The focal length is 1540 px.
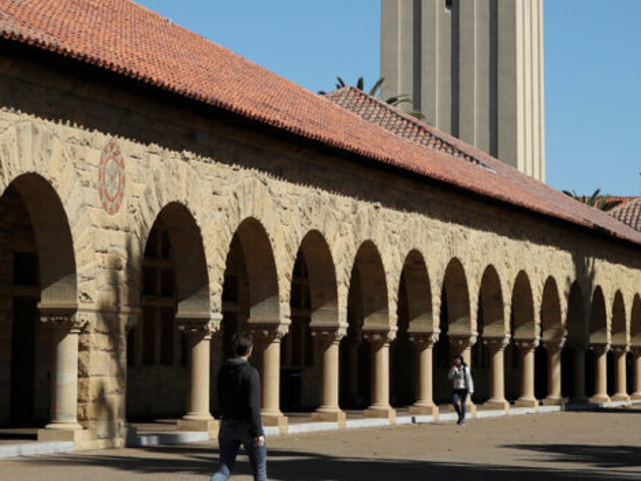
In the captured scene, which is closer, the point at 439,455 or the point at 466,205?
the point at 439,455

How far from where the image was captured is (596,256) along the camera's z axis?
135 ft

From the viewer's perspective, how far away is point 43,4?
19.9 meters

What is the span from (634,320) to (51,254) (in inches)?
1153

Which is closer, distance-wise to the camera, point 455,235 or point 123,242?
point 123,242

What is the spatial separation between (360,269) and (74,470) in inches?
503

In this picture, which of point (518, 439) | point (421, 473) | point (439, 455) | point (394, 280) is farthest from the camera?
point (394, 280)

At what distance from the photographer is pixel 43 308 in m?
18.2

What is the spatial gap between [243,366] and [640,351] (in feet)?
114

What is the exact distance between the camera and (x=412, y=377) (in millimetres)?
38697

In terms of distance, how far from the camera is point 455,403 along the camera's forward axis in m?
28.6

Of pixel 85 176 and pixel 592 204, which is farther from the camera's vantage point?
pixel 592 204

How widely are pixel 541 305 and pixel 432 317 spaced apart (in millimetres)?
8851

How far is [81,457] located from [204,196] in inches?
201

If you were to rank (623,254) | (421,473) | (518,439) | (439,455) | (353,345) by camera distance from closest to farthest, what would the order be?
(421,473), (439,455), (518,439), (353,345), (623,254)

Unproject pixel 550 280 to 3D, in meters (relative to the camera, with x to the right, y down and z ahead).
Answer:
(5.53, 0.97, 37.34)

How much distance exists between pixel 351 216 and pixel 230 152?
4.60 m

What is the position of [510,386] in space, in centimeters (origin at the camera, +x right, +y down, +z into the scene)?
(565, 433, 4610)

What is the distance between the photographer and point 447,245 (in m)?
30.7

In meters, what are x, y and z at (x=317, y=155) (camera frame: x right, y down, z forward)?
(-0.04, -1.39, 25.07)

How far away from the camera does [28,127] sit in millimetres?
17369

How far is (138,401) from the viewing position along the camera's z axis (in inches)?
1002

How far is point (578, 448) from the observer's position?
70.0 feet
